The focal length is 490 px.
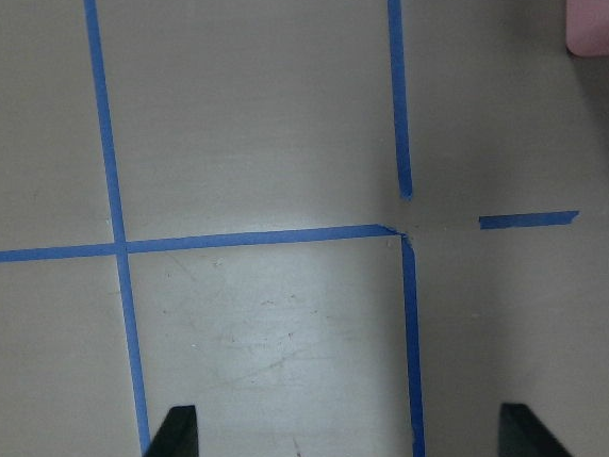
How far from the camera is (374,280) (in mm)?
399

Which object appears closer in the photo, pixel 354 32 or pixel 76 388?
pixel 354 32

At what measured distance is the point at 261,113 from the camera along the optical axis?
394 mm

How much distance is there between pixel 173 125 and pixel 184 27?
0.077 m

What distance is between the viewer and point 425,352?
1.318 ft

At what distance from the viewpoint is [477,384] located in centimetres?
40.0

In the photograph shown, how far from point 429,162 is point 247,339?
0.208 m

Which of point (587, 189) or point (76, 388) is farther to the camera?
point (76, 388)

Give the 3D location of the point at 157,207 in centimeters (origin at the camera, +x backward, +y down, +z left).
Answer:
(-41.3, -1.8, 12.3)

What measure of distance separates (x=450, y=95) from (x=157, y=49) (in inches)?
9.20

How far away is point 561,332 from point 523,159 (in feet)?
0.464

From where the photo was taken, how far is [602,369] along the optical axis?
1.272ft

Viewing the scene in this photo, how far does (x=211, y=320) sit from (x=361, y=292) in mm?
129

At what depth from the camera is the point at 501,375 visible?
397 millimetres

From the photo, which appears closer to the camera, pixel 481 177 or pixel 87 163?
pixel 481 177

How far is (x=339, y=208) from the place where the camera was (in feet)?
1.298

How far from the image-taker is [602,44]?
31.9 centimetres

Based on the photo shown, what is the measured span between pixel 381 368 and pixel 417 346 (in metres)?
0.035

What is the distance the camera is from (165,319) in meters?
0.424

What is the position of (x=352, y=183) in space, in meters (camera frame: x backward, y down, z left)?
(-0.392, -0.036, -0.038)

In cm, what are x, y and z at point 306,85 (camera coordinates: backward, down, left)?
(-38.7, -11.1, -0.1)
